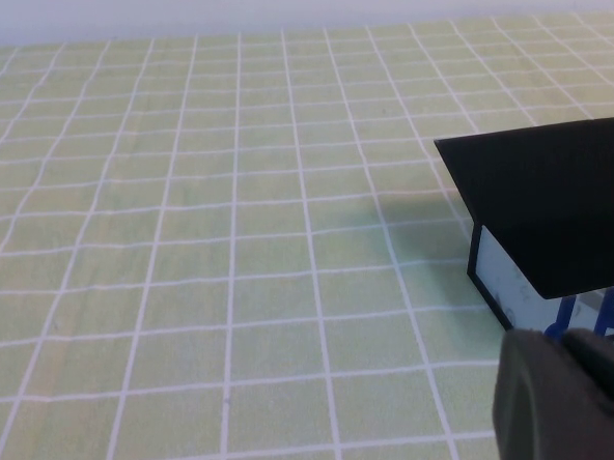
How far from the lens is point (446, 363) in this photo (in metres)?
0.299

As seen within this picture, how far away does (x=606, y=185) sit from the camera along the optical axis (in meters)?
0.336

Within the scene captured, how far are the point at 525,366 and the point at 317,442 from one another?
0.186 m

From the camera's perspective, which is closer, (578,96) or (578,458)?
(578,458)

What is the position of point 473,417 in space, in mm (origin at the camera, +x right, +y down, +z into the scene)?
(73, 82, 273)

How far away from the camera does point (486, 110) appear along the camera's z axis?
1.760 feet

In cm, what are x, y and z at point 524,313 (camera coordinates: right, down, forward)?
(10.5, 4.1, 30.4)

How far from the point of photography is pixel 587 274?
0.296m

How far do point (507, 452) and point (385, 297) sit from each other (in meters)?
0.237

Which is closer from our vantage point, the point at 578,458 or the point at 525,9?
the point at 578,458

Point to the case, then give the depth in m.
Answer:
(546, 210), 0.324 m

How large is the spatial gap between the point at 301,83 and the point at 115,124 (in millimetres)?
178

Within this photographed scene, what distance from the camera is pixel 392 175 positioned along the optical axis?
1.481ft

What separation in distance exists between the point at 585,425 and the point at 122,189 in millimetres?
412

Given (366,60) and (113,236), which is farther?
(366,60)

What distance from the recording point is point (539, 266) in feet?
0.985

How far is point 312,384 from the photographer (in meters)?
0.292

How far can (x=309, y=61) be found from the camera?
654mm
